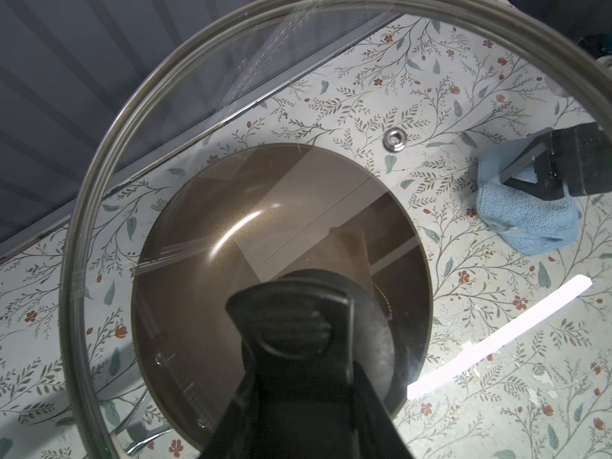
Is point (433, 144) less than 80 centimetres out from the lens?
yes

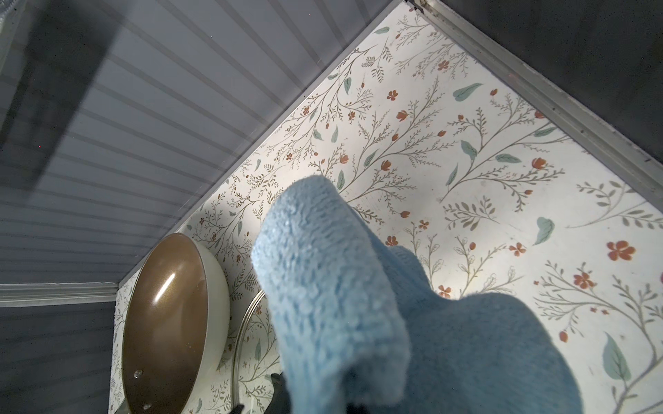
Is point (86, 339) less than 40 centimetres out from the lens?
no

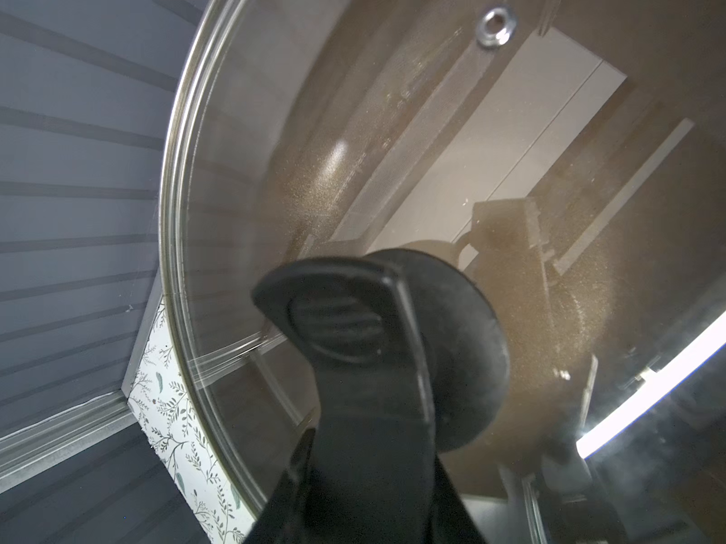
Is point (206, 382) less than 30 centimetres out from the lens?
yes

